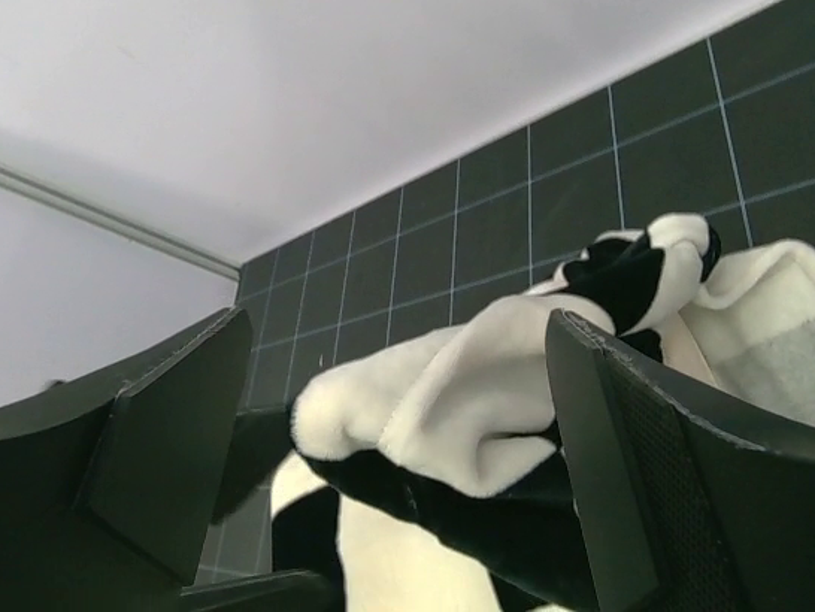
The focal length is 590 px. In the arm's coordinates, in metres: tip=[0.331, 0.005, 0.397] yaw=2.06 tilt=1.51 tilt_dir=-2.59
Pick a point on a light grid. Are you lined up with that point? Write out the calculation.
Light grid: pixel (756, 200)
Going straight down, the gripper lands at: (811, 525)
Error right in the image ~ 0.047 m (measured parallel to the ground, though from here the point appears left of the landing spot)
Error up in the image ~ 0.239 m
Image right, in the arm's axes = (cos(yaw), sin(yaw)) = (cos(2.06), sin(2.06)) = (-0.470, 0.883)
Image up, in the arm's axes = (-sin(yaw), cos(yaw)) = (-0.883, -0.470)
Move = error right * image right + error up * image up = 0.047 * (-0.470, 0.883) + 0.239 * (-0.883, -0.470) = (-0.233, -0.071) m
New position = tip + move = (0.331, 0.005) + (-0.233, -0.071) = (0.098, -0.066) m
Length of the move = sqrt((-0.233)**2 + (-0.071)**2) = 0.244 m
Lined up (within 0.02 m)? 0.244 >= 0.02, so no
